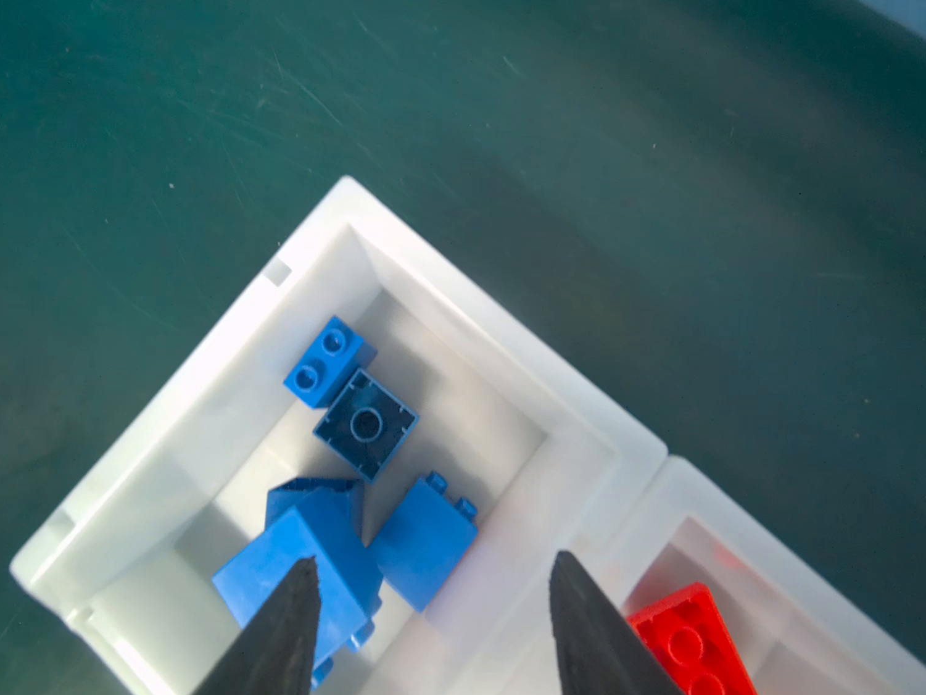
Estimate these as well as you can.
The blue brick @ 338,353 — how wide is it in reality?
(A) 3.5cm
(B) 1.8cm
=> (B) 1.8cm
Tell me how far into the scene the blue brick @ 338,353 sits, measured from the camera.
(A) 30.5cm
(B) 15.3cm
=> (B) 15.3cm
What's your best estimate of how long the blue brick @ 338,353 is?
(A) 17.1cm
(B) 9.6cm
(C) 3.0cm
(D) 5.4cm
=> (C) 3.0cm
